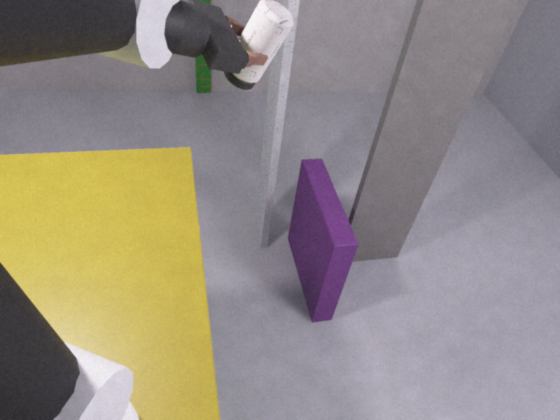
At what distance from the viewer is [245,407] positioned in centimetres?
152.5

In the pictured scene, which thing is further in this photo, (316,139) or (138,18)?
(316,139)

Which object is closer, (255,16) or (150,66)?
(150,66)

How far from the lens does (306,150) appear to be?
259.8 cm

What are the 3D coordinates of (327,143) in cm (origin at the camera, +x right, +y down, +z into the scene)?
(29.1, -40.1, 266.4)

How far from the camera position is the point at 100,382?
0.397 m

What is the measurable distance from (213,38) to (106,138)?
2072mm

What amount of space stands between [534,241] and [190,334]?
2145mm

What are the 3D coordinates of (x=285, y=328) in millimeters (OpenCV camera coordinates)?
(24, 474, 1755)

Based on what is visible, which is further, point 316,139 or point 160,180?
point 316,139

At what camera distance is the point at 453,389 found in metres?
1.649

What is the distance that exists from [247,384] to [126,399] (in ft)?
3.934

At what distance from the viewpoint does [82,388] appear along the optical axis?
0.389 m

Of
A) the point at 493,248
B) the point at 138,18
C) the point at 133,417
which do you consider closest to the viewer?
the point at 138,18

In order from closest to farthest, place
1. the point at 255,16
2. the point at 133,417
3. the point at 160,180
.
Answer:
1. the point at 133,417
2. the point at 255,16
3. the point at 160,180

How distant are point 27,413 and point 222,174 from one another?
6.757ft

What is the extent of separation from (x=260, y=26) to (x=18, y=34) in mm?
434

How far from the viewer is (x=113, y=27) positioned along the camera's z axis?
1.432 feet

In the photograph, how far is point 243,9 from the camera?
260.1 cm

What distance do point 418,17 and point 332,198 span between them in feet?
2.140

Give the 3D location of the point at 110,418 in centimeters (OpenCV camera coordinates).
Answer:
(-16.9, 20.8, 43.6)

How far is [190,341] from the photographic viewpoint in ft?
2.181

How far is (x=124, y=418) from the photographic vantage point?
21.43 inches
